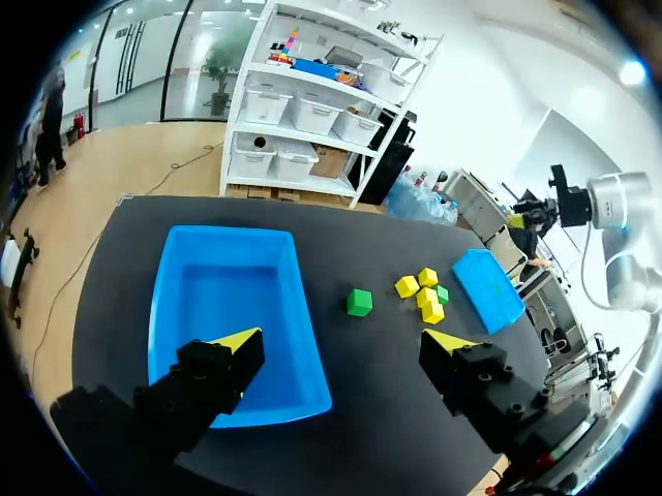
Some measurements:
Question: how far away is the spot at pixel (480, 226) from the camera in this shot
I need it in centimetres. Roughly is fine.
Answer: 256 cm.

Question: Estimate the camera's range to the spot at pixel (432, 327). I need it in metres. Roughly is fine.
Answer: 0.38 m.

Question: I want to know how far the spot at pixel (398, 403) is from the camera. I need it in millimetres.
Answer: 251 mm.

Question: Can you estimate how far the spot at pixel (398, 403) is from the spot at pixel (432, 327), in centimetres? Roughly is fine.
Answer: 17 cm.

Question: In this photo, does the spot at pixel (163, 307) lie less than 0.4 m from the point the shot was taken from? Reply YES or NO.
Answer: YES.

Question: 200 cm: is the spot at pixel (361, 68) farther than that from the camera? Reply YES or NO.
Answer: NO.

